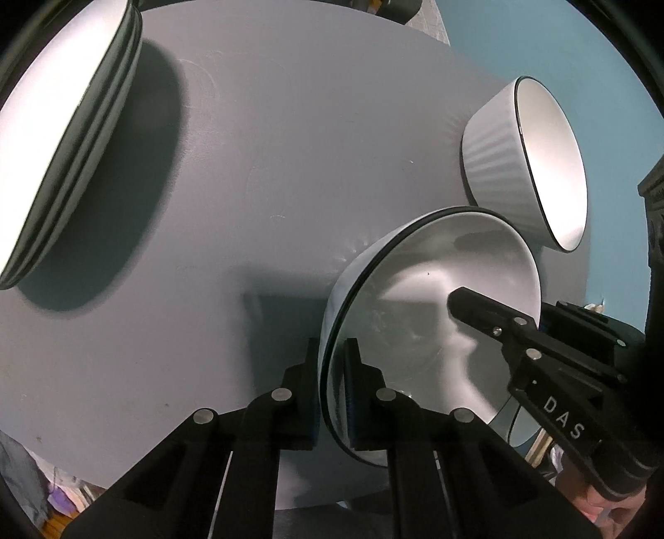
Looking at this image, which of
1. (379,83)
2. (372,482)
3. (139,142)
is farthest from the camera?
(372,482)

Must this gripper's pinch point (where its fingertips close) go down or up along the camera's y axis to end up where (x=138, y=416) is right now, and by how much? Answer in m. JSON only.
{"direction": "down", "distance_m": 0.042}

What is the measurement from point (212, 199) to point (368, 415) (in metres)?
0.10

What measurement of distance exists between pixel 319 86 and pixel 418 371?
0.17m

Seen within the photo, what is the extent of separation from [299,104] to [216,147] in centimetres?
4.3

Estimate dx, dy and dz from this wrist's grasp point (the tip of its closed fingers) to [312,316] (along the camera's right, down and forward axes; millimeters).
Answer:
(-7, -18, -14)

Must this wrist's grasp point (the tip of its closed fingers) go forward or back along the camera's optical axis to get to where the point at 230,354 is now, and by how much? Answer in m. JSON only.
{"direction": "back", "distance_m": 0.022}

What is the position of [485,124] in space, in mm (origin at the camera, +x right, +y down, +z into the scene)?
(93, -92, 109)

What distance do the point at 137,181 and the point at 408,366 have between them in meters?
0.17

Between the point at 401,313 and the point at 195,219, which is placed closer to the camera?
the point at 195,219

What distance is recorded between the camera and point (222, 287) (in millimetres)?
103

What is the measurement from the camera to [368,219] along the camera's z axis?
117 mm

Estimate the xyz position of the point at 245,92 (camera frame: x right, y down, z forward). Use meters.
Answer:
(-0.039, -0.087, 0.090)

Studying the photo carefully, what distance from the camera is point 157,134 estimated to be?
0.08m

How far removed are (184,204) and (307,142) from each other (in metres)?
0.06

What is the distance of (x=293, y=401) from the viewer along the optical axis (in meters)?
0.07

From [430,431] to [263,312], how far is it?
0.08 m

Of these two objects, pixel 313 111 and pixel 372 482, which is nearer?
pixel 313 111

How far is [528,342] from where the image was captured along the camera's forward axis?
0.275 ft

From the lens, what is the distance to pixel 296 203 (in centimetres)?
10.6

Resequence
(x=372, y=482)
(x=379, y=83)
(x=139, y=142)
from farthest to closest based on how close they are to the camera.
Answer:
(x=372, y=482), (x=379, y=83), (x=139, y=142)

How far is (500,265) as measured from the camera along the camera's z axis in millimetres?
115

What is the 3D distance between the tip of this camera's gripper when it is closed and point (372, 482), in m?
0.13

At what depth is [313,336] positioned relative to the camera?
118 millimetres

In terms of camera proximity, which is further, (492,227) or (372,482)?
(372,482)

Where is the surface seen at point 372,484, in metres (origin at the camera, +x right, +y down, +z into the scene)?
(0.034, 0.164, 0.152)

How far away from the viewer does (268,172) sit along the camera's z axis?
0.330 feet
